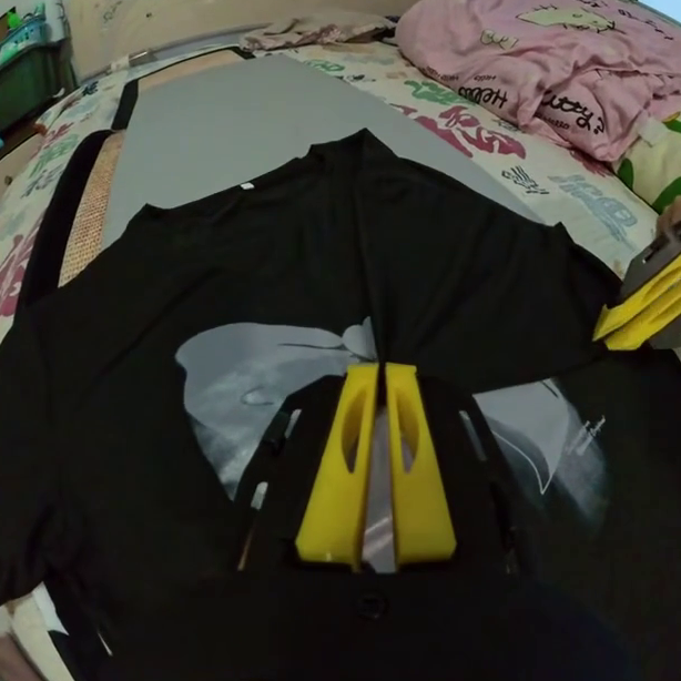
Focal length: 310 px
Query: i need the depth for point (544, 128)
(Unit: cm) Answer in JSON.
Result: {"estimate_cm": 48.3}
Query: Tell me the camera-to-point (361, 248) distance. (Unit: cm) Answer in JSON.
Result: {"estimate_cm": 25.8}
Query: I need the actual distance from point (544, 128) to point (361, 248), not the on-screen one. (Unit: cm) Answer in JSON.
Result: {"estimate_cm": 59.7}
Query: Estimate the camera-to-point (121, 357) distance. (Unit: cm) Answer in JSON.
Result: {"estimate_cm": 21.1}
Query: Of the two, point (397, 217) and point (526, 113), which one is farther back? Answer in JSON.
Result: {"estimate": "point (526, 113)"}
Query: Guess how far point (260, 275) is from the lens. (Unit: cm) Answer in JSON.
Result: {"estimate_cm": 24.7}
